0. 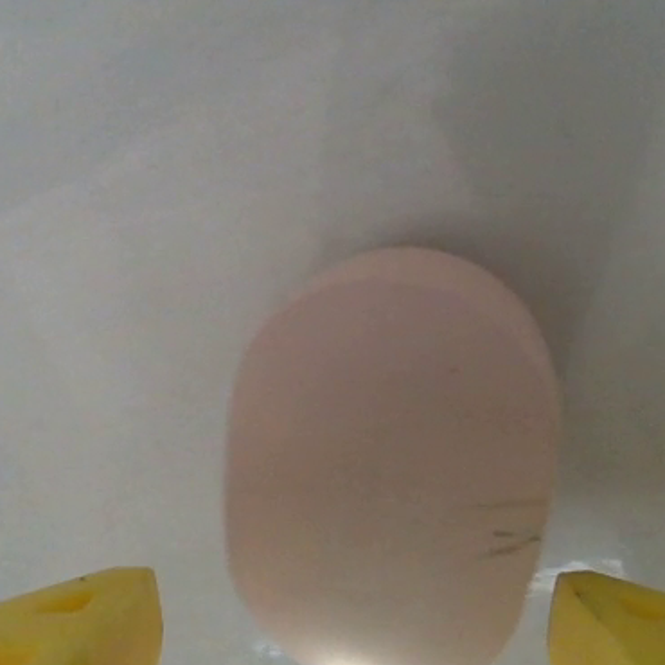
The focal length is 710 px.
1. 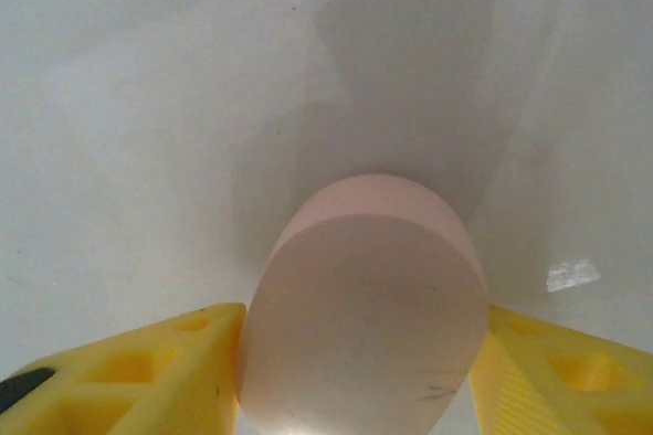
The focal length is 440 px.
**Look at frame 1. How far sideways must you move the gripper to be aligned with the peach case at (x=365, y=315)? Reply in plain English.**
0.1 centimeters right, more or less.

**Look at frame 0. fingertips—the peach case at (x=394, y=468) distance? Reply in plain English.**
roughly 2.6 centimeters

